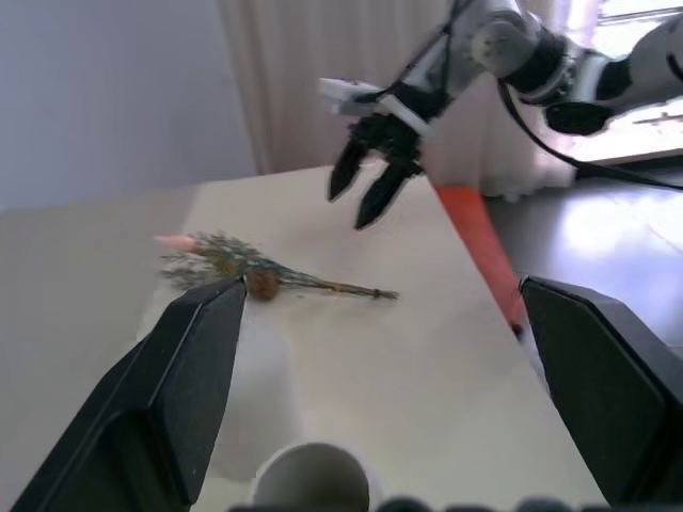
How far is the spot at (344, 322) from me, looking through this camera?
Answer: The spot at (344, 322) sits about 43.2 centimetres away.
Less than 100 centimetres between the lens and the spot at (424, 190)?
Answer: yes
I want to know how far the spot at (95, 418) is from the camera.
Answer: Estimated at 5.8 centimetres.
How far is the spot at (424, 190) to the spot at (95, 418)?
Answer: Roughly 59.5 centimetres in a straight line.
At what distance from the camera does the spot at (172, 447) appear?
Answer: Somewhere near 6.3 centimetres.
